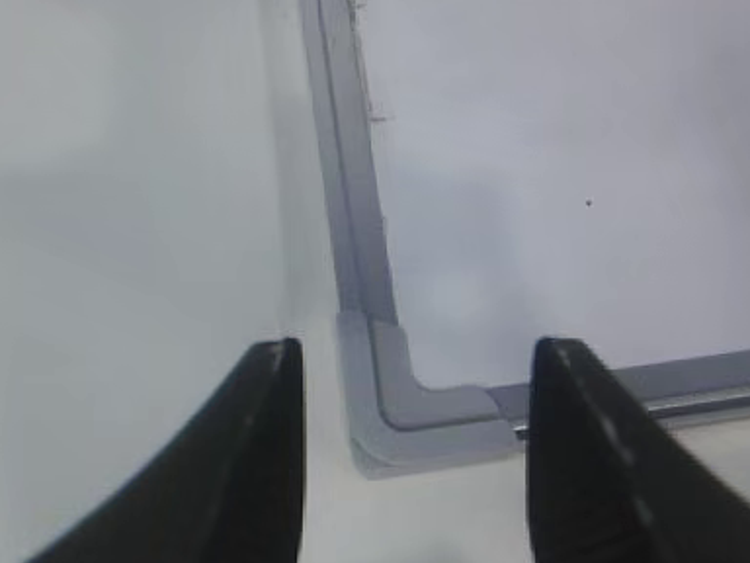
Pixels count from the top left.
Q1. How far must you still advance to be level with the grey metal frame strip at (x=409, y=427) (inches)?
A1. Roughly 5 in ahead of the tips.

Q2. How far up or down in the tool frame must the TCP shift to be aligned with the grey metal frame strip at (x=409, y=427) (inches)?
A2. The gripper should go 4 in down.

